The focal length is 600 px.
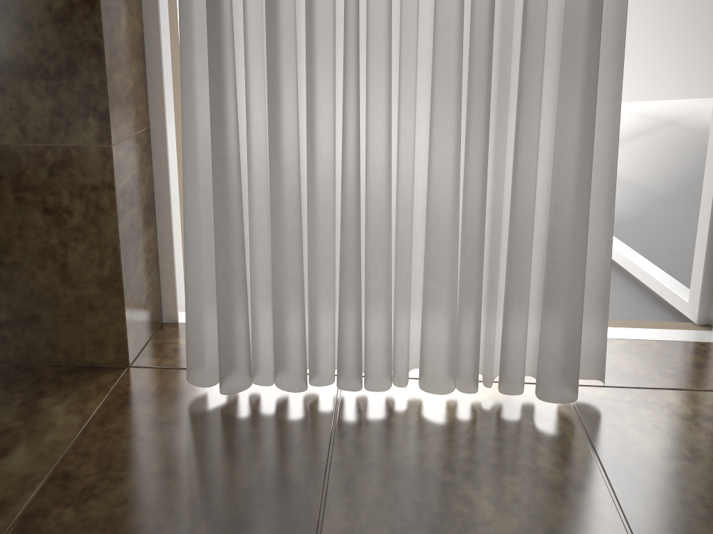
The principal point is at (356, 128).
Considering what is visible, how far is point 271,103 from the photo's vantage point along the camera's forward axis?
0.78 metres

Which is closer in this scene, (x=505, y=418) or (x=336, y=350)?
(x=505, y=418)

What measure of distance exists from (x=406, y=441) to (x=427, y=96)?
45cm

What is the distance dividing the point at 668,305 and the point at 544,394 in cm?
52

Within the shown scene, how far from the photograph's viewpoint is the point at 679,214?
114 centimetres

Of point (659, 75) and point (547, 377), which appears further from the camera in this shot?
point (659, 75)

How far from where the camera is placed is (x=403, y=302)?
84 centimetres

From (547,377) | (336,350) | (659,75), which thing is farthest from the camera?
(659,75)

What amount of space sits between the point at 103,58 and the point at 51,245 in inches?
11.9

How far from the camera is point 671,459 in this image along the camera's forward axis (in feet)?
2.47

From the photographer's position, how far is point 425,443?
2.56ft

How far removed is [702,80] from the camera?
3.52 feet

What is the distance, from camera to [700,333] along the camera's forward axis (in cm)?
105

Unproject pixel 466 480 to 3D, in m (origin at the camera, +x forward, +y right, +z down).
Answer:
(0.72, 0.13, 0.42)

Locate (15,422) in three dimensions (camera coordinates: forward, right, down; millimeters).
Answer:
(816, -462, 399)

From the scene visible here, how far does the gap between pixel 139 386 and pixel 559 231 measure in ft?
2.12

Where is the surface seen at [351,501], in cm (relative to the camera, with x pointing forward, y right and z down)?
(69, -1, 43)

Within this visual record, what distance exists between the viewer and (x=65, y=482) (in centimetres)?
71

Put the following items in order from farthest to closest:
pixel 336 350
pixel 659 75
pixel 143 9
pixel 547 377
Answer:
pixel 659 75 > pixel 143 9 > pixel 336 350 > pixel 547 377

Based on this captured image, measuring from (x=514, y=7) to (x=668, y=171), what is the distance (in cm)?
62

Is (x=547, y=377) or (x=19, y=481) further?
(x=547, y=377)

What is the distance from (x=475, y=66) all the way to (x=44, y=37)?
596 mm

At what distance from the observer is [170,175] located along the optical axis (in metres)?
1.03
